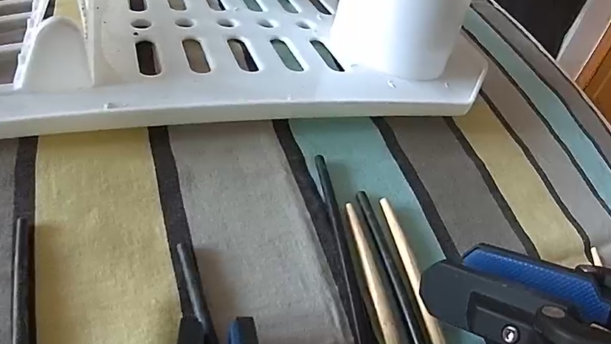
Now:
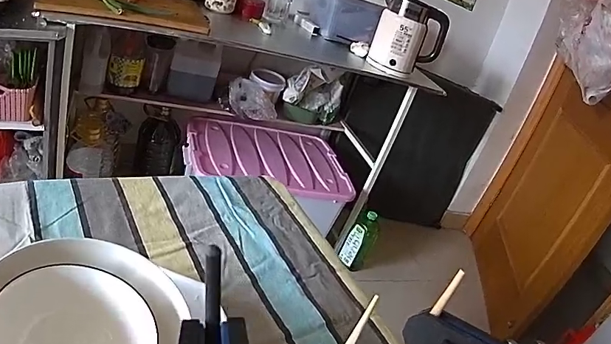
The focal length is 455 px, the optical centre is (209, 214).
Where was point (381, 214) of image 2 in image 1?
hidden
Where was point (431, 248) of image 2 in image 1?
hidden
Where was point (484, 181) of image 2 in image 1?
[581, 59]
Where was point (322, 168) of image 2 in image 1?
hidden
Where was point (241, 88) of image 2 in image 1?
out of view
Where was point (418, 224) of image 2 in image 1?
hidden
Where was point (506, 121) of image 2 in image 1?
out of view
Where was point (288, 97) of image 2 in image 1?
out of view
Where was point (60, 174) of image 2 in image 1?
out of view
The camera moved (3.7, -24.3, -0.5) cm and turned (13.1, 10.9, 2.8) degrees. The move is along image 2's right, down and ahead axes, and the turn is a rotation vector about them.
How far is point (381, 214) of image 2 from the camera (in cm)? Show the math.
Match in image 1: hidden, so can't triangulate
Depth ≈ 192.7 cm
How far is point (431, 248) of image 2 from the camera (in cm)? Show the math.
Match in image 1: hidden, so can't triangulate
Depth ≈ 186.0 cm
